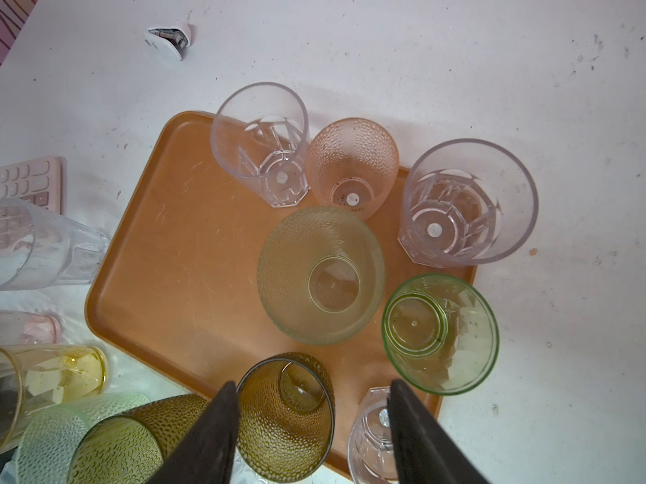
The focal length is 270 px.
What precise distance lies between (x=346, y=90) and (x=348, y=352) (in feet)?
0.901

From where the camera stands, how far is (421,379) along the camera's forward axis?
0.652ft

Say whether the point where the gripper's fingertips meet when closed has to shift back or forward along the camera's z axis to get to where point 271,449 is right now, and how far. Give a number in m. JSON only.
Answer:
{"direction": "forward", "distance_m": 0.112}

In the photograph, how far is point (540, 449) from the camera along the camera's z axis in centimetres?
23.3

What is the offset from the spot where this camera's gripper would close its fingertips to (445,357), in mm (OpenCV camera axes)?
(107, 40, 137)

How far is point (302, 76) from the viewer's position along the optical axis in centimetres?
33.4

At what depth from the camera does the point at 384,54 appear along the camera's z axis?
12.80 inches

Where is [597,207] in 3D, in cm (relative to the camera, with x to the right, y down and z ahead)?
(25.2, -3.0, 26.4)

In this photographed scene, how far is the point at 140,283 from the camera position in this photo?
30.3cm

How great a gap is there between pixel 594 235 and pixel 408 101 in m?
0.213

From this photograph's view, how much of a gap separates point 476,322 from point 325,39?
34.2 centimetres

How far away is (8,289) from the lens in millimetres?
237

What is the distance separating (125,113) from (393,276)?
0.404 meters

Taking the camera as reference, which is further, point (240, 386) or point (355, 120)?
point (355, 120)

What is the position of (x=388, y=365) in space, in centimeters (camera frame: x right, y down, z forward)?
(6.0, 10.7, 25.6)

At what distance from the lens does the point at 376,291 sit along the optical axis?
157 millimetres

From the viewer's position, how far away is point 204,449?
6.5cm

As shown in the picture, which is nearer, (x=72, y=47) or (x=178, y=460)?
(x=178, y=460)

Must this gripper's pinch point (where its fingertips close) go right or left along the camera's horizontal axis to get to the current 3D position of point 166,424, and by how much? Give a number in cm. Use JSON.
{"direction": "left", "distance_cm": 11.0}

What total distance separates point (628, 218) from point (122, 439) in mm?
452

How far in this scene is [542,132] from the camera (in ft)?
0.931

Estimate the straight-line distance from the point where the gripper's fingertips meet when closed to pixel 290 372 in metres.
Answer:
0.185

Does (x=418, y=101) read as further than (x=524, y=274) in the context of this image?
Yes

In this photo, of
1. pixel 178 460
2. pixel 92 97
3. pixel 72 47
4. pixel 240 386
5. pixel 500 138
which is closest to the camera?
pixel 178 460

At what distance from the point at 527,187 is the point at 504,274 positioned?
103 millimetres

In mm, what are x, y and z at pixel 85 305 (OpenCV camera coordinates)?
(-271, 67, 295)

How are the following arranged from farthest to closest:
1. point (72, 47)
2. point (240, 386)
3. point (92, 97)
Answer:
point (72, 47)
point (92, 97)
point (240, 386)
